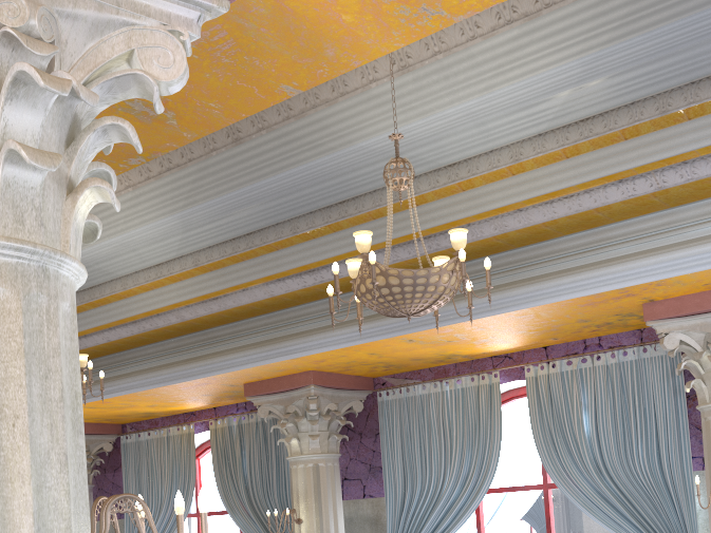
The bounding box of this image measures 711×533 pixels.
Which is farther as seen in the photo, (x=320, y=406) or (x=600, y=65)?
(x=320, y=406)

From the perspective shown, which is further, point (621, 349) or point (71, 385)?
point (621, 349)

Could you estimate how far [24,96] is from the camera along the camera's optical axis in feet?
7.48

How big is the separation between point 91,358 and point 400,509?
14.0 ft

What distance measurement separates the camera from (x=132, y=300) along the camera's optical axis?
31.7ft

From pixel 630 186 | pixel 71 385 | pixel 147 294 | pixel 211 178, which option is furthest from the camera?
pixel 147 294

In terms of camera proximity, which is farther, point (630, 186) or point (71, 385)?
point (630, 186)

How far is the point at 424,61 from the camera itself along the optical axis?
661 centimetres

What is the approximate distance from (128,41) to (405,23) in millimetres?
975

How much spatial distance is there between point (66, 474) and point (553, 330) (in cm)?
667

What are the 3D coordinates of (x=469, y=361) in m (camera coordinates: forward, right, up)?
(9.71, 1.23, -1.01)

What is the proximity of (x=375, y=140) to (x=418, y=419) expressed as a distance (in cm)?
382

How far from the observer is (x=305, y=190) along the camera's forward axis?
25.9 feet

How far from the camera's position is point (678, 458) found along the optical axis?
7873 mm

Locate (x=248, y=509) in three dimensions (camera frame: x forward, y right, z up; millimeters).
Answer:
(11224, -1369, -3049)

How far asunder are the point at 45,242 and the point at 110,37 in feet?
1.85

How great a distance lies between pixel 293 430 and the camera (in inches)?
394

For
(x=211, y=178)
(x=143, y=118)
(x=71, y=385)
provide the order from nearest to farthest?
(x=71, y=385)
(x=143, y=118)
(x=211, y=178)

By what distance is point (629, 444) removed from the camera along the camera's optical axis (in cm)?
827

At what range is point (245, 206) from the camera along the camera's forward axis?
8259 millimetres

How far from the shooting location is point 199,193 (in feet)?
26.9

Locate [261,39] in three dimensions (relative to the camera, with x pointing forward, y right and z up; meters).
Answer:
(3.19, -0.30, 0.72)

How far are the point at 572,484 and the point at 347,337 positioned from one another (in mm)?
2638
